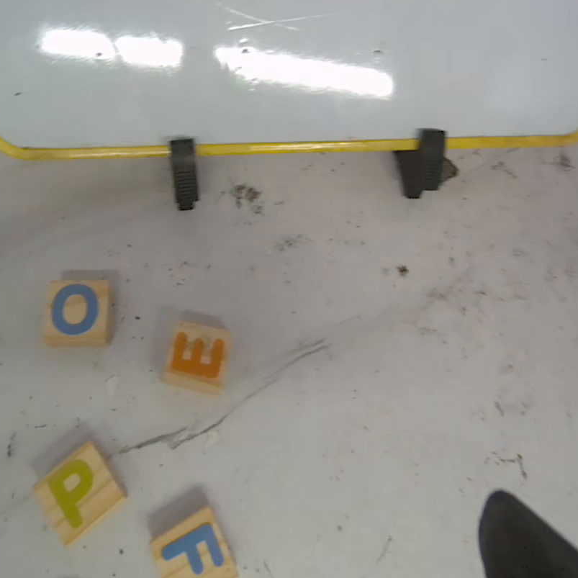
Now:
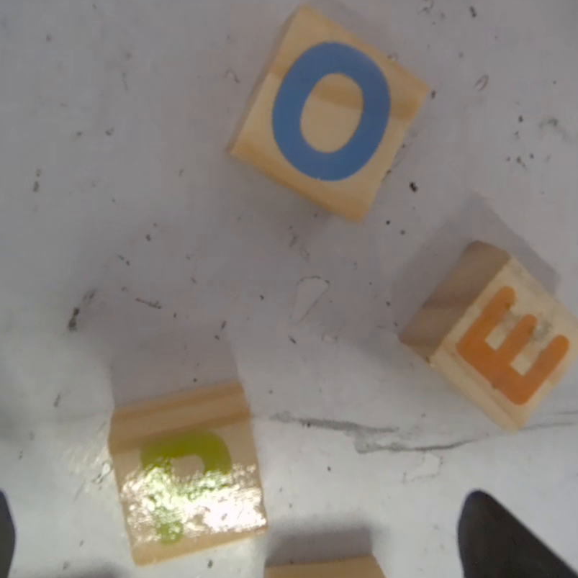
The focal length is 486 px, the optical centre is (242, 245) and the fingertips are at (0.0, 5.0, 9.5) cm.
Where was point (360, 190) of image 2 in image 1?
[98, 328]
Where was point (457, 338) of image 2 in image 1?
[169, 363]
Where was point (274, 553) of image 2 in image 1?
[153, 527]
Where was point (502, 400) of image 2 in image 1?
[206, 379]
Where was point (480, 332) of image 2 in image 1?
[178, 356]
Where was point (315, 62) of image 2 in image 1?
[61, 296]
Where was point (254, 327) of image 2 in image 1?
[93, 413]
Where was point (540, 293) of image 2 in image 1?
[198, 327]
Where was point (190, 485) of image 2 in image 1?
[76, 491]
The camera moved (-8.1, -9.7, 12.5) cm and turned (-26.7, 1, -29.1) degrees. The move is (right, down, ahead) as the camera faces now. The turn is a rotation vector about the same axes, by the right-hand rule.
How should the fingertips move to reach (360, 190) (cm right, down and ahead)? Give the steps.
In image 1: (98, 328)
Lens distortion: small
With the camera's turn undone = (98, 328) rotated by (26.7, -1, 29.1) degrees = (115, 15)
Disparity in x = 115 − 360 = -245 px
Pixels from centre = 115 − 242 = -127 px
Depth = (focal length × move right − pixels from centre × move ahead) / disparity = (486 × (-8.1) − (-127) × 12.5) / (-245) = (-3936.6 − (-1587.5)) / (-245) = -2349.1 / (-245) = 9.6 cm
Right of the camera = (x − centre x) × depth / focal length = (360 − 242) × 9.6 / 486 = 2.3 cm
Down from the camera = (y − centre y) × depth / focal length = (190 − 245) × 9.6 / 486 = -1.1 cm
From the fingertips = (right, down, depth) − fingertips = (2.3, -1.1, 9.6) − (0.0, 5.0, 9.5) = (2.3, -6.1, 0.1) cm
Would closing now pinch that exact spot? no
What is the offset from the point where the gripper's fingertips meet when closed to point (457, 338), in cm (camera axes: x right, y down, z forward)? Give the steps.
In image 1: (169, 363)
Lens distortion: small
With the camera's turn undone = (169, 363) rotated by (26.7, -1, 29.1) degrees = (168, 88)
Disparity in x = 168 − 457 = -289 px
Pixels from centre = 168 − 242 = -74 px
Depth = (focal length × move right − pixels from centre × move ahead) / disparity = (486 × (-8.1) − (-74) × 12.5) / (-289) = (-3936.6 − (-925)) / (-289) = -3011.6 / (-289) = 10.4 cm
Right of the camera = (x − centre x) × depth / focal length = (457 − 242) × 10.4 / 486 = 4.6 cm
Down from the camera = (y − centre y) × depth / focal length = (338 − 245) × 10.4 / 486 = 2.0 cm
From the fingertips = (right, down, depth) − fingertips = (4.6, 2.0, 10.4) − (0.0, 5.0, 9.5) = (4.6, -3.0, 0.9) cm
Would closing now pinch that exact spot? no
